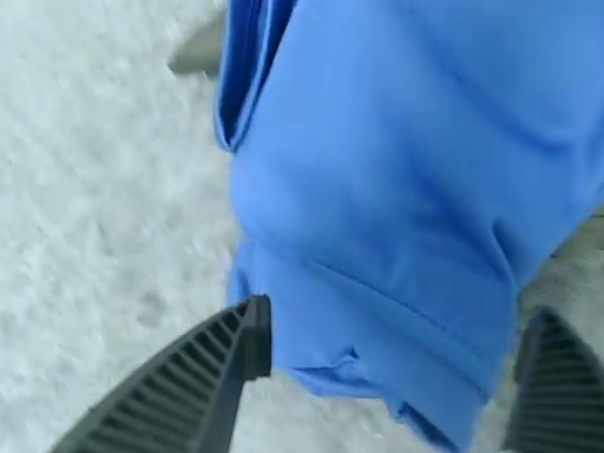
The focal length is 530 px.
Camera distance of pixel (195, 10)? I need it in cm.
Roughly 29.7 centimetres.

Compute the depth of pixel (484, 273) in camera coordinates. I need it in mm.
Roughly 162 millimetres.

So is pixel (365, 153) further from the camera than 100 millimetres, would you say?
Yes.

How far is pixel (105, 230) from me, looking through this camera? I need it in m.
Around 0.278 metres.

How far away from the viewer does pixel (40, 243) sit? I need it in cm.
The depth is 28.4 centimetres.

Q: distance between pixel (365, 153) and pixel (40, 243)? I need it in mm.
That's roughly 198 millimetres.

